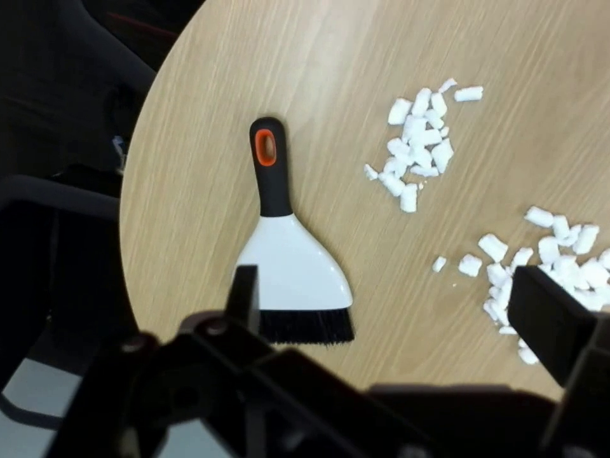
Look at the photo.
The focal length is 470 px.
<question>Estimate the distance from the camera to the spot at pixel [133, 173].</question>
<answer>53.4 centimetres</answer>
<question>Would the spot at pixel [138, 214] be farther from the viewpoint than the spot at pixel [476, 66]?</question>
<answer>yes</answer>
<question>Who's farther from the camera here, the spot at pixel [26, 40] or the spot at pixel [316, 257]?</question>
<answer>the spot at pixel [26, 40]</answer>
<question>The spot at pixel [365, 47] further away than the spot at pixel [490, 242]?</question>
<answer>no</answer>
